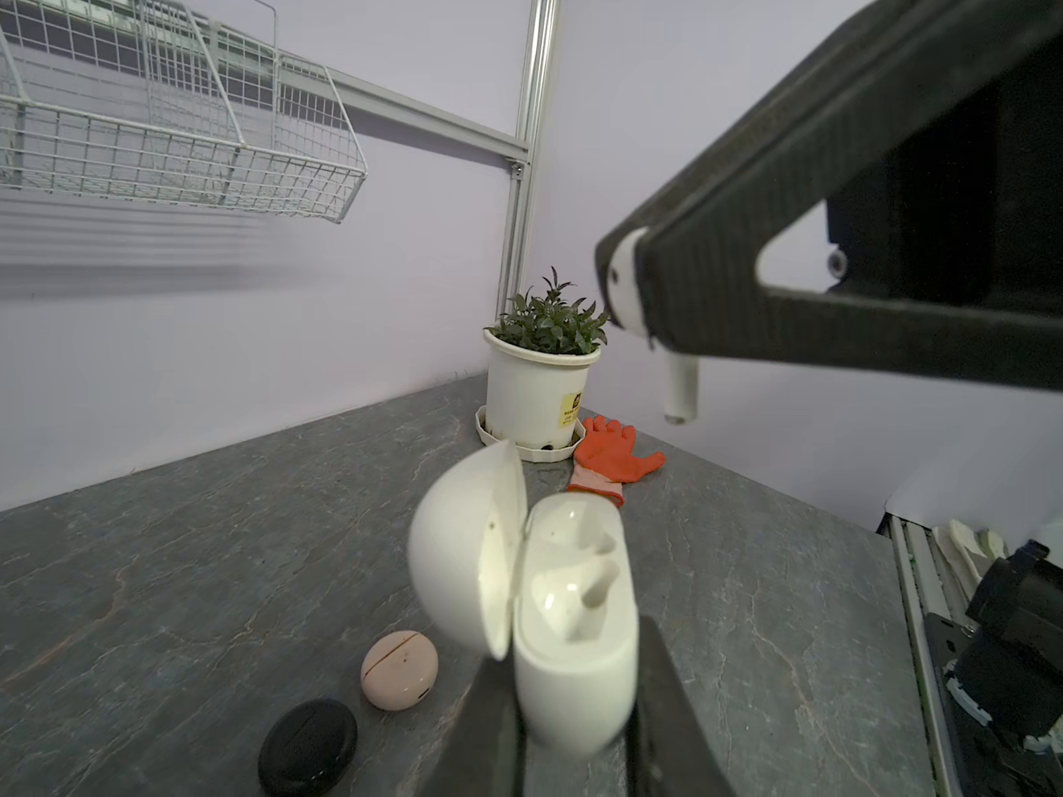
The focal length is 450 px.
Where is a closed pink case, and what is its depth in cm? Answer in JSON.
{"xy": [400, 669], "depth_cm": 29.8}
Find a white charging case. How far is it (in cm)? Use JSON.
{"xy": [576, 635], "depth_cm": 7.2}
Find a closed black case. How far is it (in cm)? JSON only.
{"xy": [307, 746], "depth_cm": 25.3}
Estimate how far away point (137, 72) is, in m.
0.381
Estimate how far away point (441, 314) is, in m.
0.793
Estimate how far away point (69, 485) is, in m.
0.431
